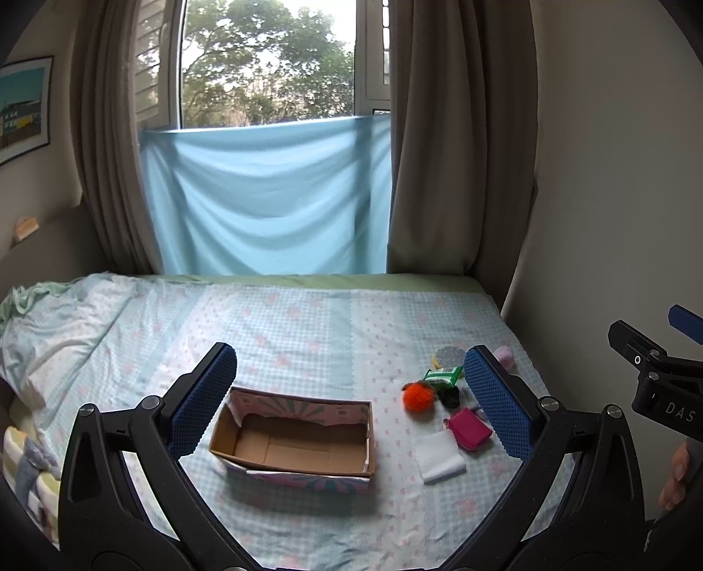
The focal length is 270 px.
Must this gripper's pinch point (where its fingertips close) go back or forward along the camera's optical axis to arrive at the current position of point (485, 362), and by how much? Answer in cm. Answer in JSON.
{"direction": "back", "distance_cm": 3.6}

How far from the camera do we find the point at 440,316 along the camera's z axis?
2.881ft

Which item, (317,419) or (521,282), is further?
(521,282)

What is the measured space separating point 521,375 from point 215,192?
133.4 cm

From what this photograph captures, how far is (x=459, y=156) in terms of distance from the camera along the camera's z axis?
0.761 m

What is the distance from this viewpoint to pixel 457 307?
3.017 feet

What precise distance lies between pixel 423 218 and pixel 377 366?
0.536 meters

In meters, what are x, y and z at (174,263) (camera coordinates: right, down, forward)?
(-0.943, -0.040, 1.216)

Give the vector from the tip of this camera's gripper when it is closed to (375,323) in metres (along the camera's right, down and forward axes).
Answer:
(0.078, 0.133, 0.735)

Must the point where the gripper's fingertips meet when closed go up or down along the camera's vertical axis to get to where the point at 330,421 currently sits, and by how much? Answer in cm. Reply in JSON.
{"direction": "down", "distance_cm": 31.5}

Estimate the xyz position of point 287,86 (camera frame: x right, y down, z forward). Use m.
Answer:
(-0.257, -0.734, 0.872)

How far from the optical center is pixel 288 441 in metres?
0.518

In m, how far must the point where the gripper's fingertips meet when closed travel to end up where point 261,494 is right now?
0.538

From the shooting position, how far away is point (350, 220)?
45.20 inches

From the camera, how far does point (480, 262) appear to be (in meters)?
1.046

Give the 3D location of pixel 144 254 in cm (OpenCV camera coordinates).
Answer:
(-111.6, -9.0, 114.2)

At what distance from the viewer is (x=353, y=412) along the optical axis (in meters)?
0.544

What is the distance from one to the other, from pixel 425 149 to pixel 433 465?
34.34 inches

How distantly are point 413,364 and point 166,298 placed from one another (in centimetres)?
102.9

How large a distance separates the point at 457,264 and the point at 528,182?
1.454 feet

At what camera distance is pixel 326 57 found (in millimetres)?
802

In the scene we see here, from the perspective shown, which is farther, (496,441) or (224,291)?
(224,291)

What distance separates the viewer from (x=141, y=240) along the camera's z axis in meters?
1.071

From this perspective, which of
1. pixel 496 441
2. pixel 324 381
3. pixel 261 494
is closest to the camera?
pixel 261 494

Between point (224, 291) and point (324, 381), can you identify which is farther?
point (224, 291)

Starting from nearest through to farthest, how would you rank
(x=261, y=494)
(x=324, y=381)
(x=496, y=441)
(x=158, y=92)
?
(x=261, y=494), (x=496, y=441), (x=324, y=381), (x=158, y=92)

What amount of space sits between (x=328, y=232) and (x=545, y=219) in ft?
2.945
